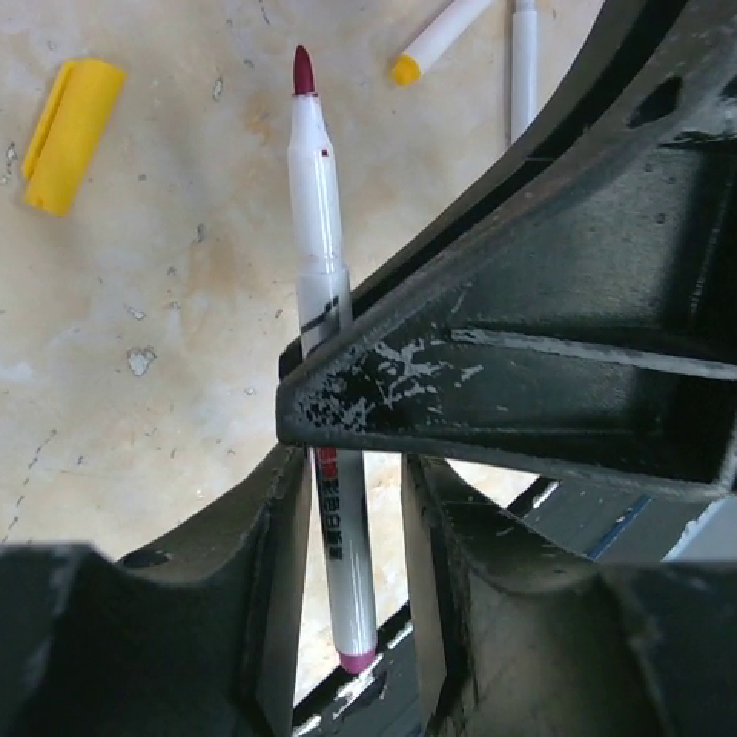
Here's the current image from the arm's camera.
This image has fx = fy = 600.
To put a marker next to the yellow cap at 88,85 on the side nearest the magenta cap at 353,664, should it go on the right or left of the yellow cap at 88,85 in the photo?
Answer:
right
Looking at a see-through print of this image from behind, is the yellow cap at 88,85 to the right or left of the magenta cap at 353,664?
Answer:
right
